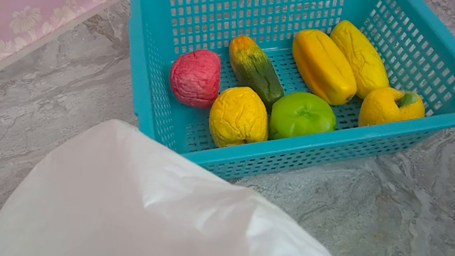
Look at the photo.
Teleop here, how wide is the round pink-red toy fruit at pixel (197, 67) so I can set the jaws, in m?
0.061
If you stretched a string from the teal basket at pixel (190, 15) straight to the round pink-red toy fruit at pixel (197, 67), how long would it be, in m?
0.095
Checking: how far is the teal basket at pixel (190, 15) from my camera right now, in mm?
483
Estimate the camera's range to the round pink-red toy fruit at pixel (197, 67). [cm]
42.5
